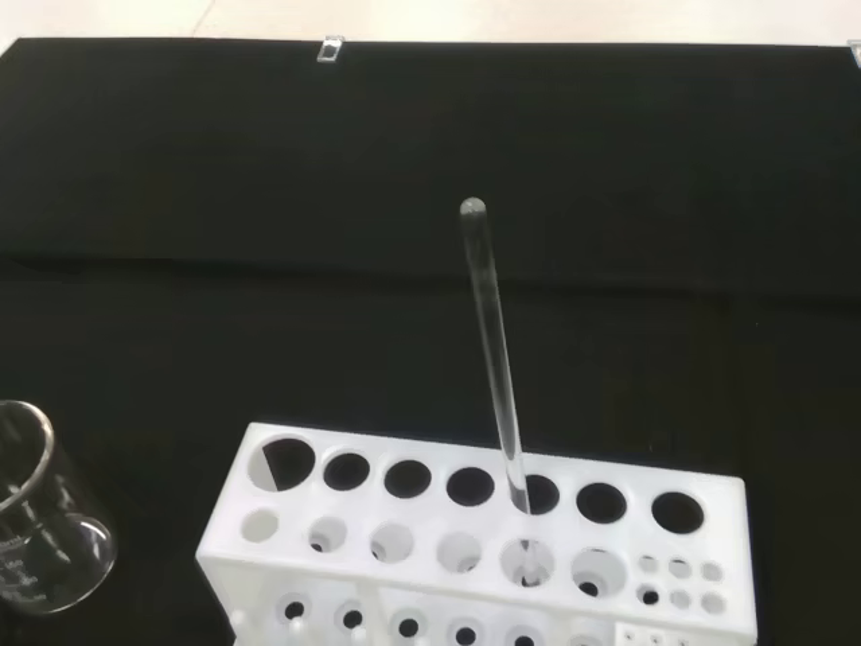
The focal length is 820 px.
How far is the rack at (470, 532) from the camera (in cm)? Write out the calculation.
Actual size: about 22.9 cm
Edge pixels: (203, 534), (748, 534)
Apparent size = 748 - 203 = 545 px
Depth = focal length * actual size / apparent size = 820 * 22.9 / 545 = 34.5 cm
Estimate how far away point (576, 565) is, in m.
0.350
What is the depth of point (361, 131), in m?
0.715
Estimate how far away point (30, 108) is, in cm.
77.2
